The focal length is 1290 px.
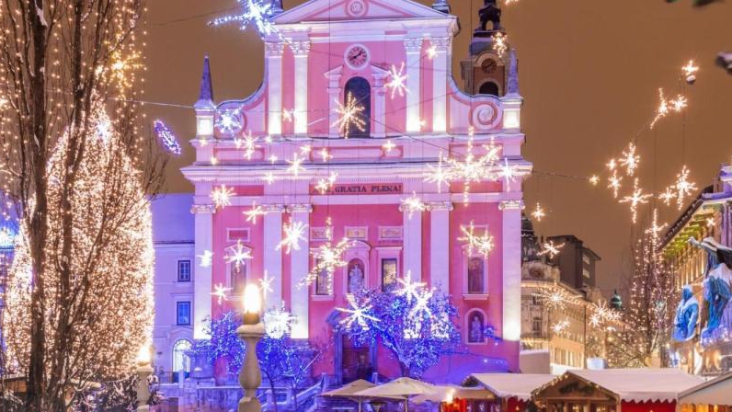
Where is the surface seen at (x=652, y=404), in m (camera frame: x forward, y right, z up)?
(27.68, 6.15, -4.26)

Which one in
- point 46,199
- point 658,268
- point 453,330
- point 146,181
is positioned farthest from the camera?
point 658,268

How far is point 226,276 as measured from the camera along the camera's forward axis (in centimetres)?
5447

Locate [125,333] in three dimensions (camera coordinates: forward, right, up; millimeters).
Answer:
(36358, -6797, -3599)

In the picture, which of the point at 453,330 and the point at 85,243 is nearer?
the point at 85,243

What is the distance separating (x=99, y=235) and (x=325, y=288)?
36534 mm

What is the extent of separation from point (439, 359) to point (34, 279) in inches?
1390

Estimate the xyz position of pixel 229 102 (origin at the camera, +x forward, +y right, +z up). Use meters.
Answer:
(55.76, -5.91, 4.47)

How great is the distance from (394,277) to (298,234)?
4393mm

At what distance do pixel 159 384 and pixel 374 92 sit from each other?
15.8 meters

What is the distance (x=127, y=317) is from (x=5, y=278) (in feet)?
54.5

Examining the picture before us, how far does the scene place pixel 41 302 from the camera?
16.6m

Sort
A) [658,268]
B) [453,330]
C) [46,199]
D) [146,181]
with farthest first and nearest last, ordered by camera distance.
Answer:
1. [658,268]
2. [453,330]
3. [146,181]
4. [46,199]

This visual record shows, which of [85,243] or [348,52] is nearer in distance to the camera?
[85,243]

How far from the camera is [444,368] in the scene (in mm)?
51580

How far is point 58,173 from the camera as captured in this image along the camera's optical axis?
57.6 feet

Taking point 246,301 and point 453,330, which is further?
point 453,330

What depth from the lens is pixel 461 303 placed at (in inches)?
2093

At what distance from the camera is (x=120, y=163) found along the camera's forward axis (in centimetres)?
1875

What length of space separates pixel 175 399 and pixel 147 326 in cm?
1527

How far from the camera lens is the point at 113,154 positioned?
19.0 m

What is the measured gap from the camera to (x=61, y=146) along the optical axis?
17.3 meters

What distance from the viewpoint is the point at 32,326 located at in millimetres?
16691
